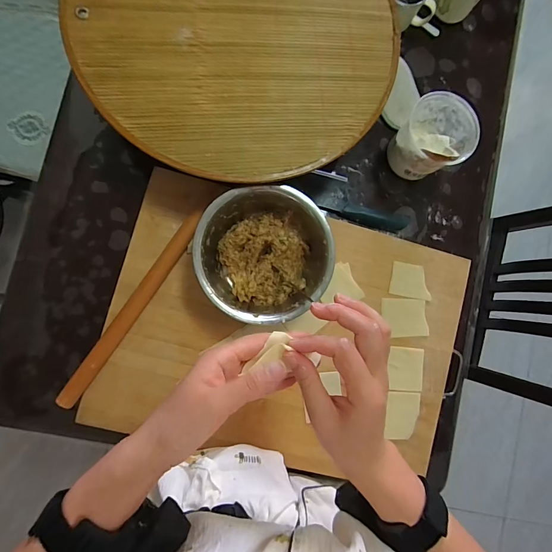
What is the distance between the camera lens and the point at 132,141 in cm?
44.0

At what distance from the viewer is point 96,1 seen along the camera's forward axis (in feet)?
1.467

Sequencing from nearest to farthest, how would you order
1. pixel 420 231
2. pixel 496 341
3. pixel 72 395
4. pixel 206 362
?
1. pixel 206 362
2. pixel 72 395
3. pixel 420 231
4. pixel 496 341

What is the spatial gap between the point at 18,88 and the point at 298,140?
82.1 centimetres

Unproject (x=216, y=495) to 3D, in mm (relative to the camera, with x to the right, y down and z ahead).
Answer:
(-68, 250, 386)

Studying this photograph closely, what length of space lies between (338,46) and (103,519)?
0.595 metres

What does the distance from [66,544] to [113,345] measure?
304mm

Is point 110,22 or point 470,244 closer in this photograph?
point 110,22

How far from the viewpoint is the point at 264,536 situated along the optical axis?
0.923 ft

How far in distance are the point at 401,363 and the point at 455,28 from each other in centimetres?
66.1

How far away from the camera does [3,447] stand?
125.6 cm

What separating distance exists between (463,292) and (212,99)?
1.706 ft

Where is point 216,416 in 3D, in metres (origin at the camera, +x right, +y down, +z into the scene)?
(-0.042, 0.099, 0.241)

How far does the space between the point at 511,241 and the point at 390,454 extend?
1.951 metres

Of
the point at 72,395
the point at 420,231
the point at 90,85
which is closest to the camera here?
the point at 90,85

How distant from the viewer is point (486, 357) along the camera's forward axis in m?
1.598

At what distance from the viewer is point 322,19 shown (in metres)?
0.484

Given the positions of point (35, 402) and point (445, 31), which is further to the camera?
point (445, 31)

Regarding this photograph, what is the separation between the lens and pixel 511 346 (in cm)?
157.0

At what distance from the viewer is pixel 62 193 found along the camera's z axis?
55.1 centimetres

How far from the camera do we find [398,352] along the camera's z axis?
1.882 feet

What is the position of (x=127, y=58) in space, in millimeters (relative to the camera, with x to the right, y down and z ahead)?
(-195, -286, 447)

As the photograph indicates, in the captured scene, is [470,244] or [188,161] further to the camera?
[470,244]
